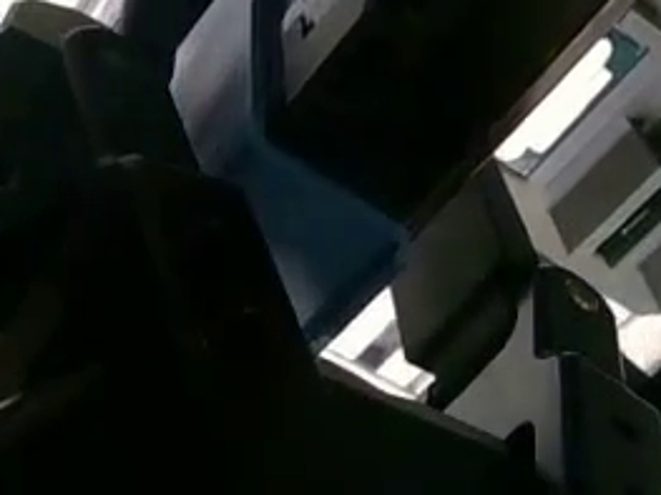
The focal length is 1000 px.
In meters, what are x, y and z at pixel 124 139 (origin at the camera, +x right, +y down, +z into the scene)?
(-0.021, -0.011, 0.099)

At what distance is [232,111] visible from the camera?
0.108m

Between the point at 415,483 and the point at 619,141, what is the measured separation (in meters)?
0.209

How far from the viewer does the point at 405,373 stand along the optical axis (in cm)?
33.6

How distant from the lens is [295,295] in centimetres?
10.9

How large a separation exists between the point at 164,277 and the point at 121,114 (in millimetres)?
27

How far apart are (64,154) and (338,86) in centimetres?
2.9

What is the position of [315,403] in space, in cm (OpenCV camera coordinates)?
(-0.1, 1.2, 7.8)

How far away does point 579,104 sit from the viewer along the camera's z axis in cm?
25.8

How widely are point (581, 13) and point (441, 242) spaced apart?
46 millimetres

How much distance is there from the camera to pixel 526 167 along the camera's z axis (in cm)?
27.0

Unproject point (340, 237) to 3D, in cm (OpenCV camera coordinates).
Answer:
(0.1, -0.1, 10.5)

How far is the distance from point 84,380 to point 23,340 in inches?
0.72

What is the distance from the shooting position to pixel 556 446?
0.092 metres

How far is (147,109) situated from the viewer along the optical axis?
0.347 ft

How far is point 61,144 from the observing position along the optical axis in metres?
0.101

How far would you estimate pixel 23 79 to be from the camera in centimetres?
10.2
